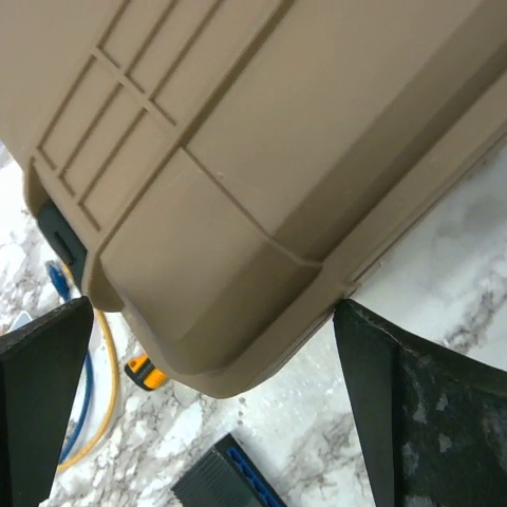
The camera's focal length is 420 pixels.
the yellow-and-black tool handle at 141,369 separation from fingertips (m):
0.266
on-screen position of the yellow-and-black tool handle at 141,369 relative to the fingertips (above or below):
below
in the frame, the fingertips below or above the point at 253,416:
above
